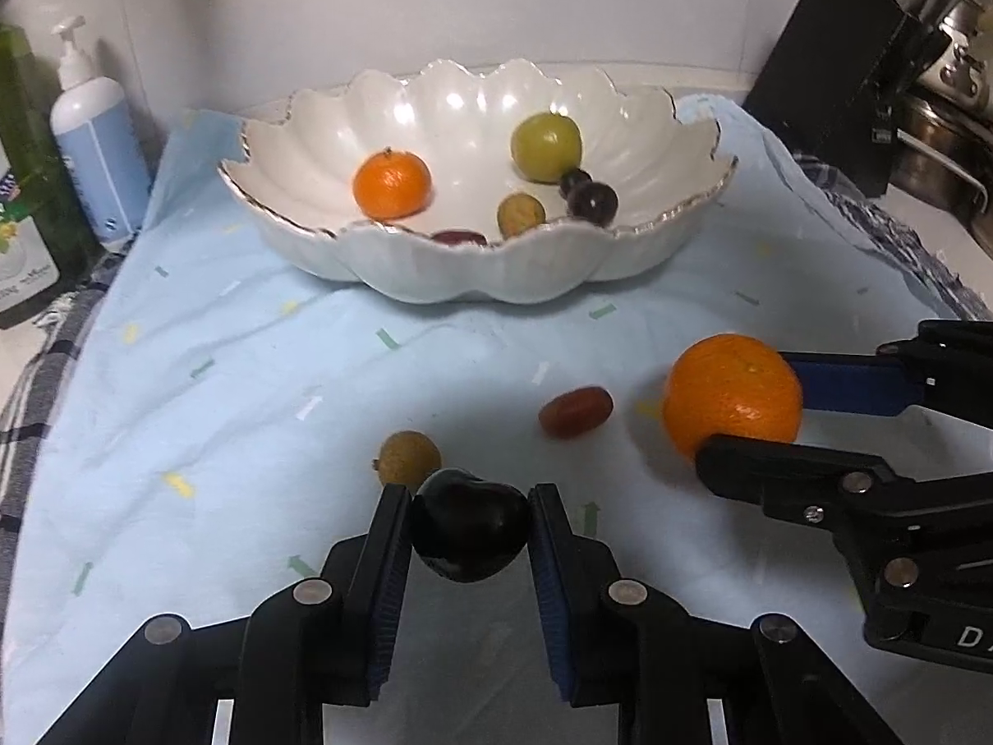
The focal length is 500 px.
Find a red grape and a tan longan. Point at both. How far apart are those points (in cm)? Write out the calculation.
Red grape: at (574, 411), depth ≈ 18.6 cm
Tan longan: at (406, 458), depth ≈ 16.6 cm
Gap in the image plane ≈ 6.2 cm
Depth gap = 18.6 − 16.6 = 2.0 cm
Total distance = √(gap in the image plane² + depth gap²) = √(6.2² + 2.0²) = 6.5 cm
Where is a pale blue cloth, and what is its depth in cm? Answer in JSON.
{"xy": [245, 403], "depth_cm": 20.1}
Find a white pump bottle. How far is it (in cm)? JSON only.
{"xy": [94, 140], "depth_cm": 24.3}
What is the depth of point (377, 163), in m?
0.272
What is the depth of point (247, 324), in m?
0.235
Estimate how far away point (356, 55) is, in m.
0.338
